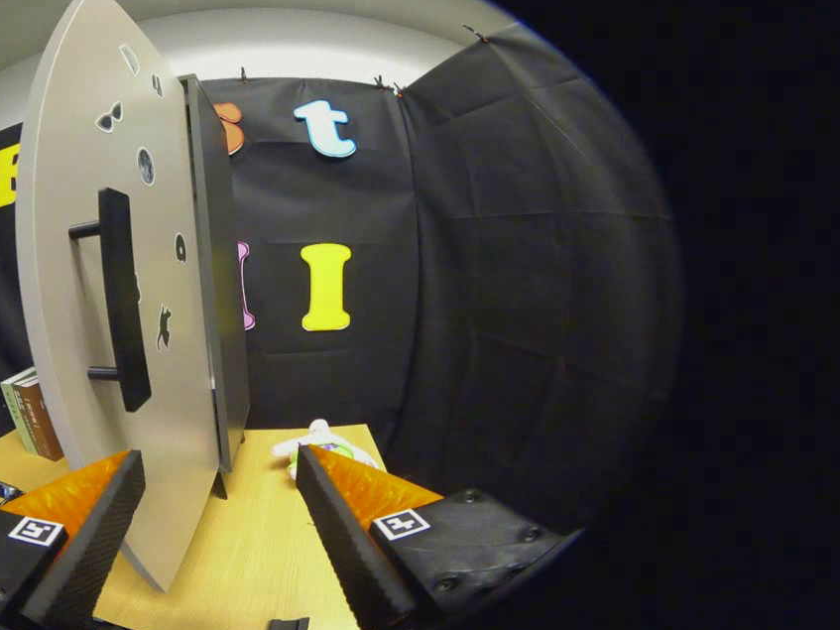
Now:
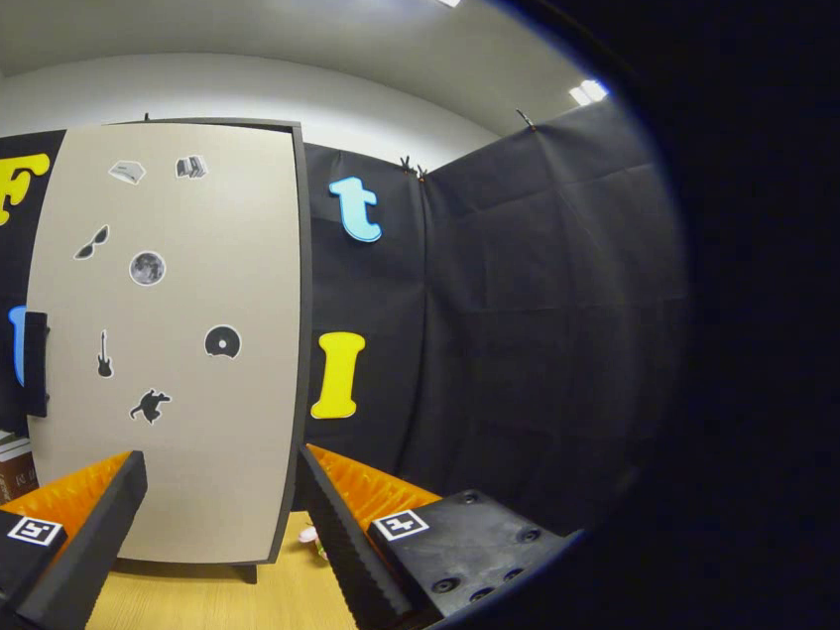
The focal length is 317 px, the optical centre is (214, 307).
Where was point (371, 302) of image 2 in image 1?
[354, 212]
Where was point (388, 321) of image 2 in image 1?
[375, 231]
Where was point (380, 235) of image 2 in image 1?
[354, 149]
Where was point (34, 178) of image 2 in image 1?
hidden
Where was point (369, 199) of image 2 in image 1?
[339, 118]
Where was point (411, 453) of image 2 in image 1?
[419, 368]
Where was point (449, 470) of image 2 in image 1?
[459, 388]
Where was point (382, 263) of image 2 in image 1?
[364, 175]
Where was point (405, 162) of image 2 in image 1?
[378, 81]
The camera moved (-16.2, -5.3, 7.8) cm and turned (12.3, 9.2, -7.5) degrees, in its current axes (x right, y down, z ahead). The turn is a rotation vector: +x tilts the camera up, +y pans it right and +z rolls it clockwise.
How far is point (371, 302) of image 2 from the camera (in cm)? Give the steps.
Same point in image 1: (354, 212)
Lens distortion: too large to triangulate
Estimated depth ≈ 85.4 cm
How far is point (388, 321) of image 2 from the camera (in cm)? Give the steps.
Same point in image 1: (375, 231)
Lens distortion: too large to triangulate
Estimated depth ≈ 84.6 cm
